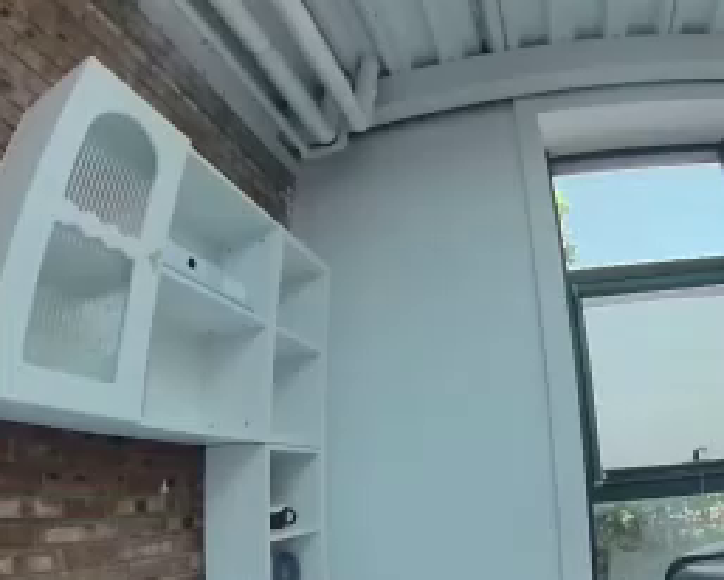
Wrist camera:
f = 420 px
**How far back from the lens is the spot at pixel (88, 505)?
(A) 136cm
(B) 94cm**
B

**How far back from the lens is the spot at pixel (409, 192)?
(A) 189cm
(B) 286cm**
A

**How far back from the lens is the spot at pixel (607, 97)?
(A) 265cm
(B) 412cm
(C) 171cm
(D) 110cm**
C

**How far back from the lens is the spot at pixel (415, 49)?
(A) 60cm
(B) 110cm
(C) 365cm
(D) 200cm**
D

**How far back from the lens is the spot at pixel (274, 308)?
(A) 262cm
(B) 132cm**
B

